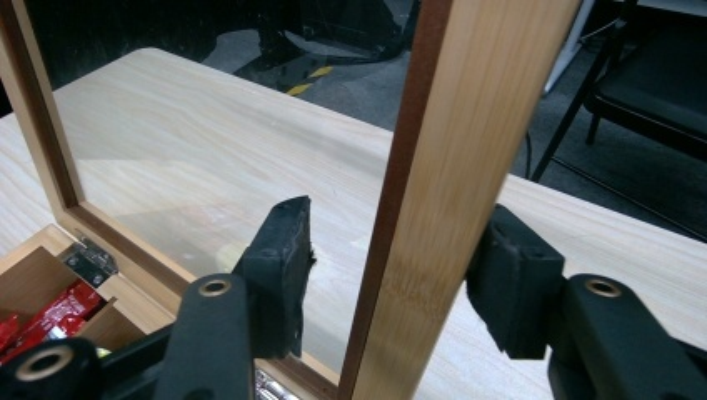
> How far does the camera sit from the point at <624, 20>?
a) 299 centimeters
b) 147 centimeters
c) 73 centimeters
c
> Distance of the point at <554, 225> from the lens?
a) 29 centimeters
b) 53 centimeters
c) 96 centimeters
d) 16 centimeters
a
> Please compare the point at <676, 364> and the point at <35, 187> and say which is nearer to the camera.
a) the point at <35, 187>
b) the point at <676, 364>
b
> Tell me the distance from the viewpoint to the point at <22, 289>.
a) 41 centimeters
b) 10 centimeters
c) 21 centimeters
d) 82 centimeters
c
> The point at <604, 139> or the point at <42, 234>: which one is farther away from the camera?
a) the point at <604, 139>
b) the point at <42, 234>
a
> In three-dimensional space, how far apart are the point at <676, 364> and the point at <624, 20>?
a) 170 centimeters
b) 93 centimeters
b
> Find the real distance, not the image one, between the point at <554, 225> and the point at <35, 187>.
a) 29 centimeters
b) 47 centimeters
b
